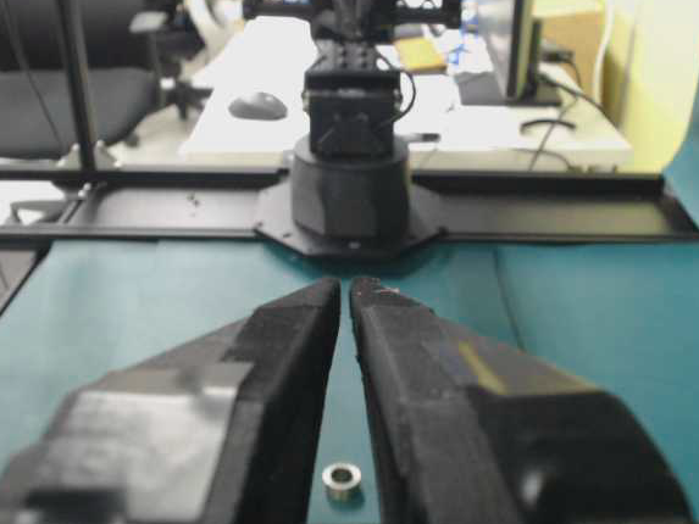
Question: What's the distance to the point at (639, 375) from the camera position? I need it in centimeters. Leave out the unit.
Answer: 48.8

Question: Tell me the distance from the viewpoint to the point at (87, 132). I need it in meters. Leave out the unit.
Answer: 0.735

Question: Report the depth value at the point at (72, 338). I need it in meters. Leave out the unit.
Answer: 0.526

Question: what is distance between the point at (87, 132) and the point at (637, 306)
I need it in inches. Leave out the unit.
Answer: 19.8

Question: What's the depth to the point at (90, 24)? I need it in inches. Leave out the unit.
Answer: 73.4

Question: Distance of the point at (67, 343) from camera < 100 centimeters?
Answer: Yes

